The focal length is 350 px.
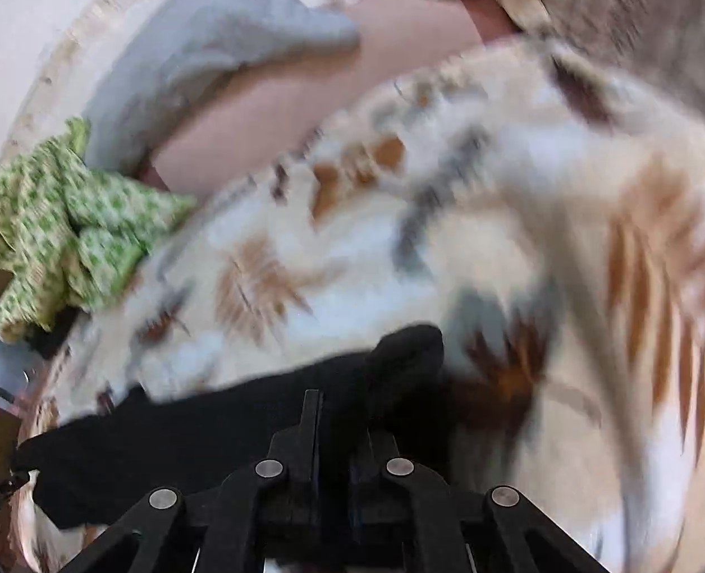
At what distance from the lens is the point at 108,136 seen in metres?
0.480

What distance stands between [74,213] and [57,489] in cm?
53.0

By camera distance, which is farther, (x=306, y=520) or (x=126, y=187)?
(x=126, y=187)

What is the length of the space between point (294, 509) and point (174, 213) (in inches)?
22.53

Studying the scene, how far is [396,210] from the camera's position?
0.301m

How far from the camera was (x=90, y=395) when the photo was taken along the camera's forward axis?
1.265ft

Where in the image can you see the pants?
(209, 430)

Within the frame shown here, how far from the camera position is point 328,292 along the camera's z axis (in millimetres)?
282

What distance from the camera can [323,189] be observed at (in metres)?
0.382

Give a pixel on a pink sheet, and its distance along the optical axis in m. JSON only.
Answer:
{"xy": [293, 99], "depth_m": 0.494}

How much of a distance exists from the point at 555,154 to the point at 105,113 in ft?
2.329

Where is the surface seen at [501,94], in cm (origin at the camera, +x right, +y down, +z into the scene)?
(17.2, -22.1, 32.5)

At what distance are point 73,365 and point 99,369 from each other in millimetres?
191

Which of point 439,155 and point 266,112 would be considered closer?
point 439,155

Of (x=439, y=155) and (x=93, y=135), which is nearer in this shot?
(x=439, y=155)

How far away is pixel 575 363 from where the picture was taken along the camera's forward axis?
152mm

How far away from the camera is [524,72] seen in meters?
0.327

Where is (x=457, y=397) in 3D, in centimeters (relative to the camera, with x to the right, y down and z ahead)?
(5.9, 6.0, 17.9)

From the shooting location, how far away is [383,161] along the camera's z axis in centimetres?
34.1
